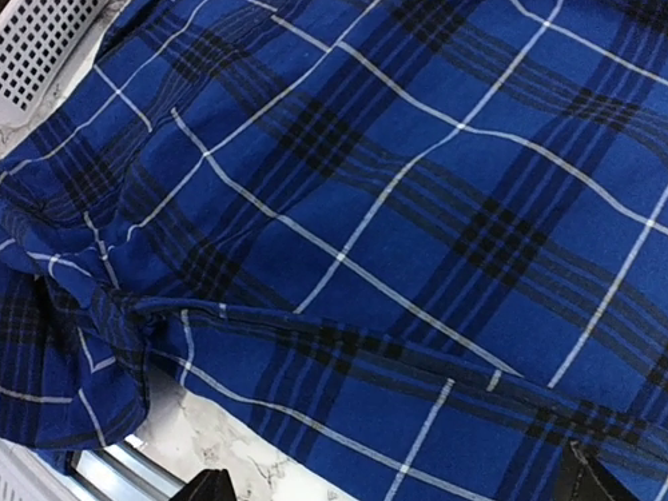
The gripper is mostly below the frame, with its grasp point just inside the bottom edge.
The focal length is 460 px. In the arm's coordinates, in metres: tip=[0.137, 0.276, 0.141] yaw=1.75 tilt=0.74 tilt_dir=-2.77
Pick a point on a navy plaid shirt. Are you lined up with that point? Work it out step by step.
Navy plaid shirt: at (449, 209)
Where the gripper would land, going straight down: (426, 437)
Gap right in the image ≈ 0.014 m
Gap up in the image ≈ 0.113 m
Image right, in the arm's axes = (cos(yaw), sin(yaw)) = (cos(1.75), sin(1.75)) = (-0.178, 0.984)
Image up, in the arm's axes = (-sin(yaw), cos(yaw)) = (-0.984, -0.178)
Move = gap right · image right + gap up · image up = 0.014 · (-0.178, 0.984) + 0.113 · (-0.984, -0.178) = (-0.114, -0.006) m
Target = tip + move = (0.137, 0.276) + (-0.114, -0.006) = (0.023, 0.270) m
Distance to move = √((-0.114)² + (-0.006)²) = 0.114 m
Lined up (within 0.02 m)? 0.114 ≥ 0.02, so no
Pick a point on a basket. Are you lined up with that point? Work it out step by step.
Basket: at (10, 72)
Where the gripper would land, going straight down: (426, 437)
Gap right in the image ≈ -0.339 m
Gap up in the image ≈ 0.261 m
Image right, in the arm's axes = (cos(yaw), sin(yaw)) = (cos(1.75), sin(1.75)) = (-0.178, 0.984)
Image up, in the arm's axes = (-sin(yaw), cos(yaw)) = (-0.984, -0.178)
Move = gap right · image right + gap up · image up = -0.339 · (-0.178, 0.984) + 0.261 · (-0.984, -0.178) = (-0.196, -0.380) m
Target = tip + move = (0.137, 0.276) + (-0.196, -0.380) = (-0.059, -0.104) m
Distance to move = √((-0.196)² + (-0.380)²) = 0.428 m
Lined up (within 0.02 m)? 0.428 ≥ 0.02, so no
